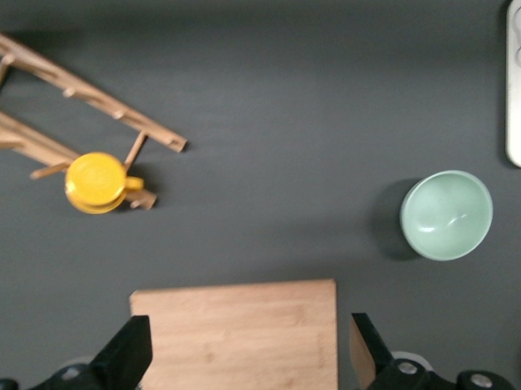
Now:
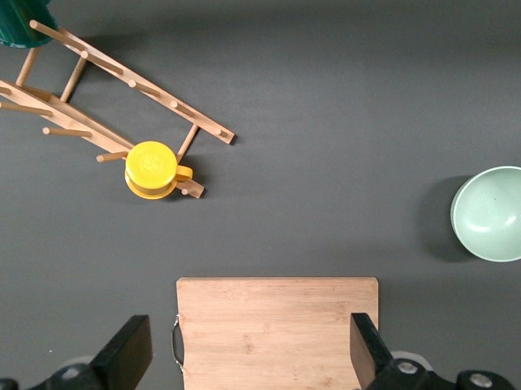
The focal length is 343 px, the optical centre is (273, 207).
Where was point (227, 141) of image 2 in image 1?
[178, 148]
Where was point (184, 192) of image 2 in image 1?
[134, 204]
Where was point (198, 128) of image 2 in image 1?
[146, 136]
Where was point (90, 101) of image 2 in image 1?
[20, 105]
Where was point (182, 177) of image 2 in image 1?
[131, 189]
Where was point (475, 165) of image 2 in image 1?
[422, 169]
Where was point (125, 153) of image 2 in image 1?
[65, 165]
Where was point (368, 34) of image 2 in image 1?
[319, 39]
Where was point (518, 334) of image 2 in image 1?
[460, 322]
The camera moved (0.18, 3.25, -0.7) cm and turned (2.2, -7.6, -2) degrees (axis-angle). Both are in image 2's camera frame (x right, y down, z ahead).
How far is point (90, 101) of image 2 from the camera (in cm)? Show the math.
Match in image 1: (20, 105)
Lens distortion: small
Without the rotation = (20, 105) rotated by (-2.2, 7.6, 2) degrees = (89, 120)
Shift in y = 120 - 101 = 19 px
Pixels from centre = 120 - 207 = -87 px
Depth = (focal length · move down - pixels from centre · move ahead) / shift = (343 · 3.25 - (-87) · (-0.7)) / 19 = (1114.75 - 60.9) / 19 = 1053.85 / 19 = 55.5 cm
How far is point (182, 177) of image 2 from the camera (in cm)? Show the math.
Match in image 1: (131, 189)
Lens distortion: small
Without the rotation = (131, 189) rotated by (-2.2, 7.6, 2) degrees = (182, 199)
Shift in y = 199 - 177 = 22 px
Pixels from centre = 199 - 207 = -8 px
Depth = (focal length · move down - pixels from centre · move ahead) / shift = (343 · 3.25 - (-8) · (-0.7)) / 22 = (1114.75 - 5.6) / 22 = 1109.15 / 22 = 50.4 cm
